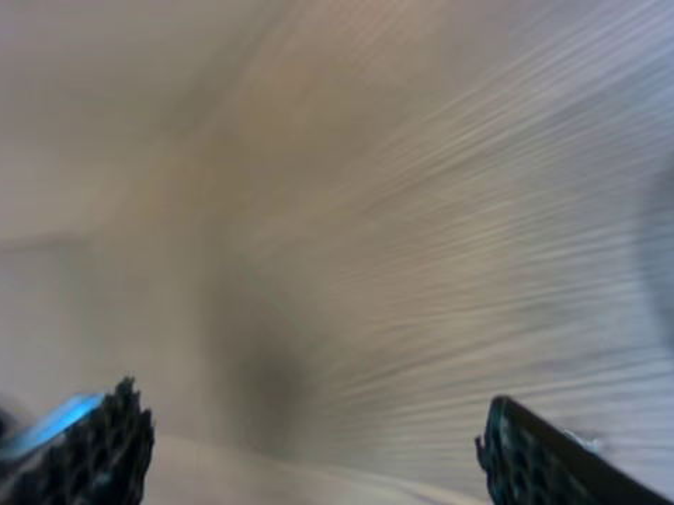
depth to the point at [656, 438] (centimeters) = 22.0
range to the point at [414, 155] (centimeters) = 27.7
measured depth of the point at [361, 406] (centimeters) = 36.2
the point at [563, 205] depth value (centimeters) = 22.5
